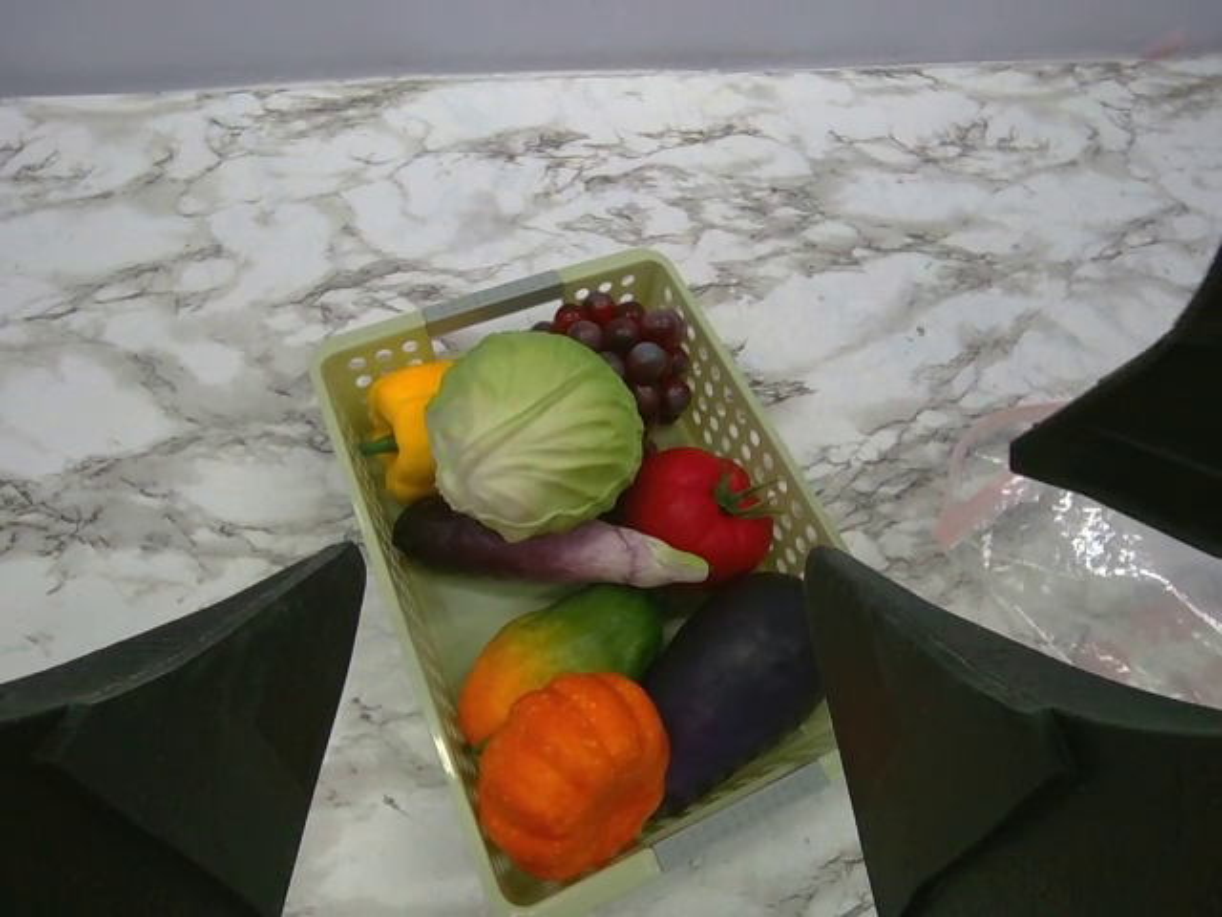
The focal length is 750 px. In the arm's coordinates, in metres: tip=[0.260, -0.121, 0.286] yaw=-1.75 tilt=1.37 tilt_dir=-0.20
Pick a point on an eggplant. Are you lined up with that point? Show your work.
Eggplant: pixel (736, 682)
Going straight down, the gripper lands at: (557, 714)
Offset right in the picture ≈ 0.082 m
Offset up in the picture ≈ 0.022 m
Picture right, in the arm's axes = (cos(yaw), sin(yaw)) = (cos(-1.75), sin(-1.75)) = (-0.178, -0.984)
Picture up, in the arm's axes = (-sin(yaw), cos(yaw)) = (0.984, -0.178)
Move = offset right × picture right + offset up × picture up = 0.082 × (-0.178, -0.984) + 0.022 × (0.984, -0.178) = (0.007, -0.085) m
Target = tip + move = (0.260, -0.121) + (0.007, -0.085) = (0.267, -0.206) m
Distance to move = √(0.007² + (-0.085)²) = 0.085 m
Lined up (within 0.02 m)? 0.085 ≥ 0.02, so no
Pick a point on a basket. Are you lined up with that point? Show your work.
Basket: pixel (447, 616)
Going straight down, the gripper lands at: (557, 714)
Offset right in the picture ≈ -0.058 m
Offset up in the picture ≈ 0.070 m
Picture right, in the arm's axes = (cos(yaw), sin(yaw)) = (cos(-1.75), sin(-1.75)) = (-0.178, -0.984)
Picture up, in the arm's axes = (-sin(yaw), cos(yaw)) = (0.984, -0.178)
Move = offset right × picture right + offset up × picture up = -0.058 × (-0.178, -0.984) + 0.070 × (0.984, -0.178) = (0.079, 0.045) m
Target = tip + move = (0.260, -0.121) + (0.079, 0.045) = (0.339, -0.076) m
Distance to move = √(0.079² + 0.045²) = 0.091 m
Lined up (within 0.02 m)? 0.091 ≥ 0.02, so no
